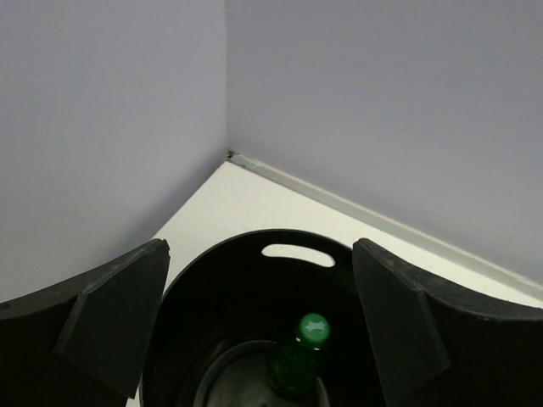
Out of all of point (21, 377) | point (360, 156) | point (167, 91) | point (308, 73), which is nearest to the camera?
point (21, 377)

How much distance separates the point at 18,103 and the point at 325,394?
450 mm

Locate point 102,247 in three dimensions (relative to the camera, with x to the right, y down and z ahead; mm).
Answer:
(-251, 57, 483)

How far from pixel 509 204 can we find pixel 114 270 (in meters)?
0.580

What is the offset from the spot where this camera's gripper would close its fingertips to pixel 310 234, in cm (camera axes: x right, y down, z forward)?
(3.7, 0.6, 13.2)

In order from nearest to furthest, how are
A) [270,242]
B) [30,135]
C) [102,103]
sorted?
1. [270,242]
2. [30,135]
3. [102,103]

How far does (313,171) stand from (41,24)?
47.2 cm

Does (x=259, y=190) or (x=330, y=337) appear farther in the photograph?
(x=259, y=190)

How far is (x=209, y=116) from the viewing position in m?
0.605

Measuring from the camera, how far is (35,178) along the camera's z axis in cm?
34.2

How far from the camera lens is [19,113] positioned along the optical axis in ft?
0.990

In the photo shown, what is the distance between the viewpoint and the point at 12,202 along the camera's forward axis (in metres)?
0.331

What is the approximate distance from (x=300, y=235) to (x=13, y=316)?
0.231 m

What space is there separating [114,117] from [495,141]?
509 millimetres

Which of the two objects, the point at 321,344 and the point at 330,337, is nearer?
the point at 321,344

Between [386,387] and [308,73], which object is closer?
[386,387]

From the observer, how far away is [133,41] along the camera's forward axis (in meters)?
0.384

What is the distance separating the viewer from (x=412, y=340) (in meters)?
0.089

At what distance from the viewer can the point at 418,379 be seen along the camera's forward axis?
0.085 m

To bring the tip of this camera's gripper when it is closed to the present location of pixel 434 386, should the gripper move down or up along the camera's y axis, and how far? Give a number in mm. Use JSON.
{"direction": "down", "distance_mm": 26}

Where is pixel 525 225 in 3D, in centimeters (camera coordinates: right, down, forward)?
(39.8, 2.8, 51.9)

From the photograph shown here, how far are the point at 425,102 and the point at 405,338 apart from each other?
17.90 inches

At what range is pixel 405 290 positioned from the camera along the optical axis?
0.093 metres

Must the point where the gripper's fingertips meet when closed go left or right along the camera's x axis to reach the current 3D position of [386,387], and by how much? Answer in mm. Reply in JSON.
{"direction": "right", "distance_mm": 43}

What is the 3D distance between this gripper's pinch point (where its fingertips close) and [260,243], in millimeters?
141

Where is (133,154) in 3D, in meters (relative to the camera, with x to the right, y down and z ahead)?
(-0.197, -0.075, 0.464)

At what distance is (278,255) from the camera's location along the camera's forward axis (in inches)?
12.09
